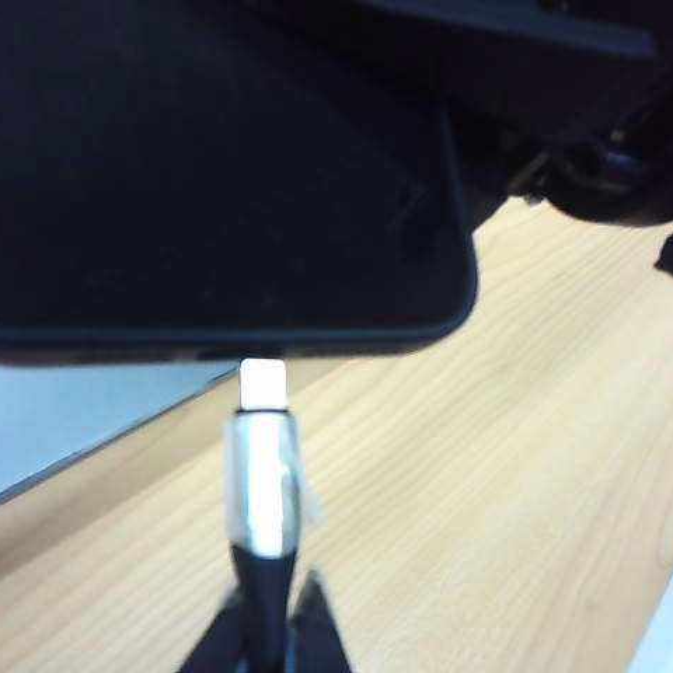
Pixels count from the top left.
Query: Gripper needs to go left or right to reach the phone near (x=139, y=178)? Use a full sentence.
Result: In the photo, the phone near (x=139, y=178) is found to the left of the gripper.
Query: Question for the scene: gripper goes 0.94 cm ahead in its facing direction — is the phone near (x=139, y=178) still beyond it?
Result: yep
